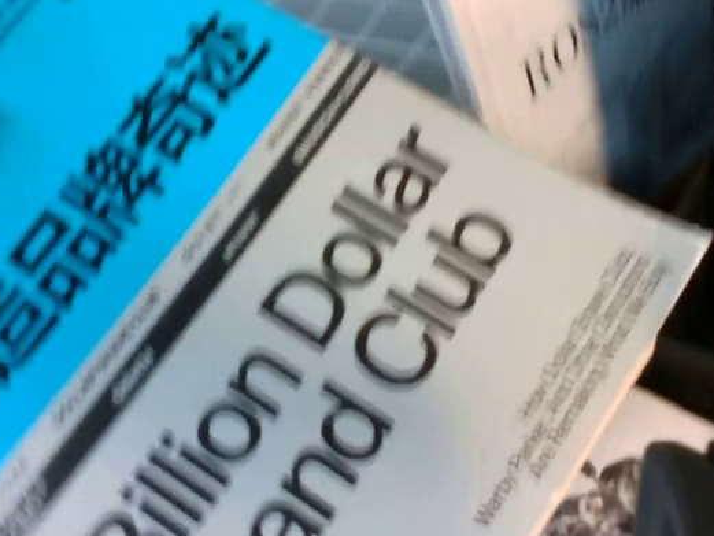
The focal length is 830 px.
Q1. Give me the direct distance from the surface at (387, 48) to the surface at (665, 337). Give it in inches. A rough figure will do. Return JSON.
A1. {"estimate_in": 14}

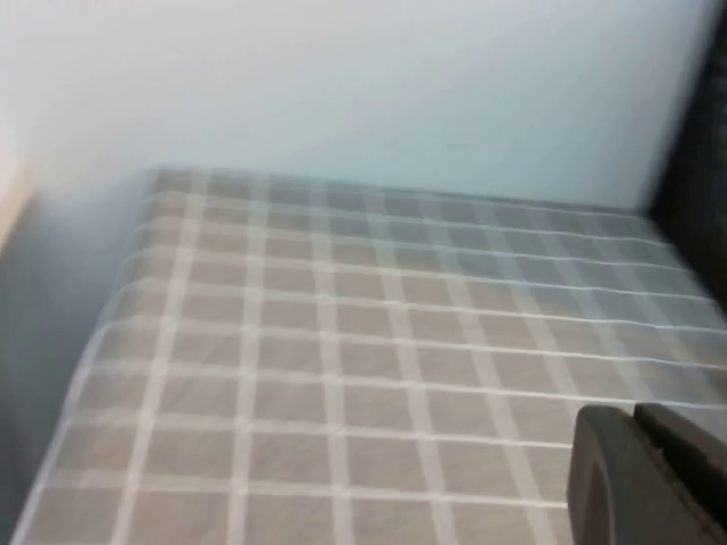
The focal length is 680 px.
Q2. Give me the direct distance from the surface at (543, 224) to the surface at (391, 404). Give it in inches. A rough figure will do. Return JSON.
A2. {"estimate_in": 11}

